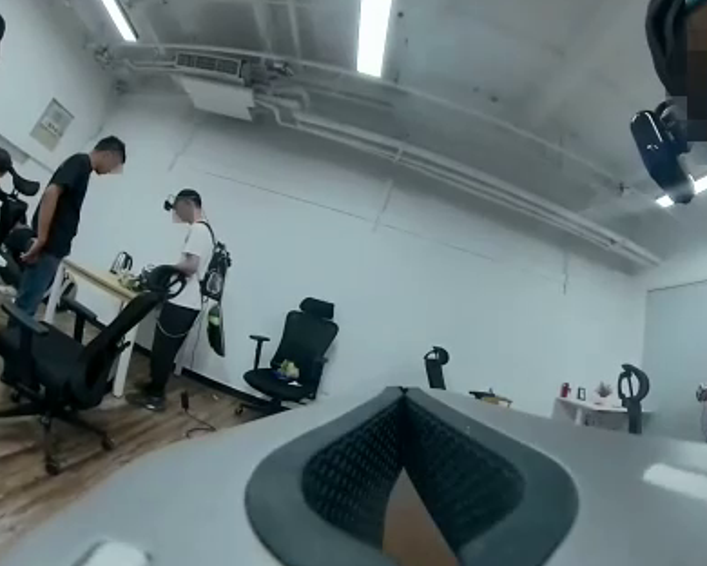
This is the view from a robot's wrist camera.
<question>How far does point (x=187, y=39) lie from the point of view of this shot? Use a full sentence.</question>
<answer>The depth of point (x=187, y=39) is 7.6 ft.</answer>
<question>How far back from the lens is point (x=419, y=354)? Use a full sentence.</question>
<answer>Seen from the camera, point (x=419, y=354) lies at a depth of 8.8 ft.</answer>
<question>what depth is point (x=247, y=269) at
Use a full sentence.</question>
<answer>The z-distance from the camera to point (x=247, y=269) is 9.2 ft.</answer>
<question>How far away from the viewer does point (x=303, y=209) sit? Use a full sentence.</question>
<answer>The depth at point (x=303, y=209) is 9.5 ft.</answer>
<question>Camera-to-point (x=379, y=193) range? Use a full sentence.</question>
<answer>The range from the camera to point (x=379, y=193) is 9.6 ft.</answer>
